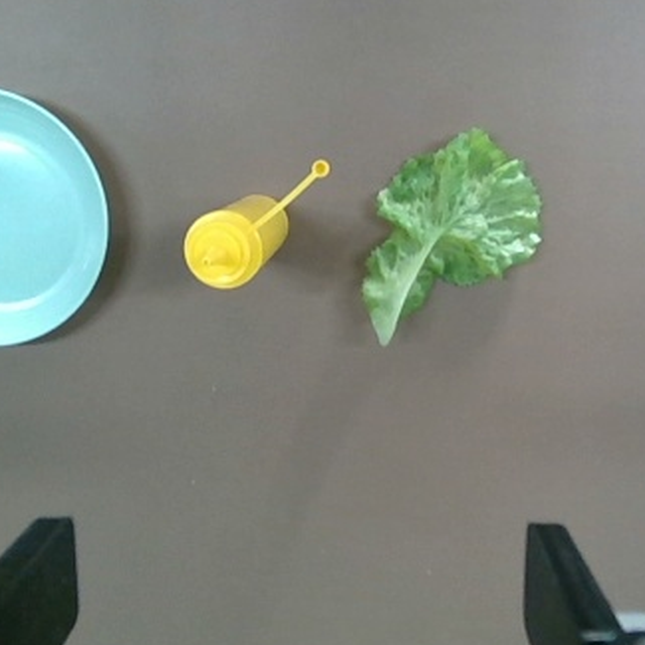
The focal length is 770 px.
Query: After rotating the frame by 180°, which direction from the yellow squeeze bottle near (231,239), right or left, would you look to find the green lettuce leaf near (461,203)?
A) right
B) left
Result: B) left
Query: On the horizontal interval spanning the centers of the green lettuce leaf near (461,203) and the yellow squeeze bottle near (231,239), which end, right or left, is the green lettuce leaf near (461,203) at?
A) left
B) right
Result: B) right
